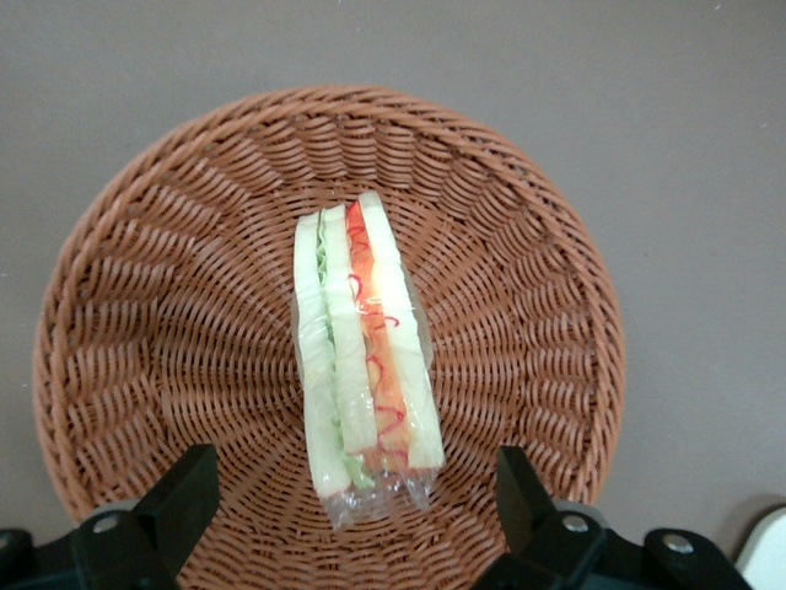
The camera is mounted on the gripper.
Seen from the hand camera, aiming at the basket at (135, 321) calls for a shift up.
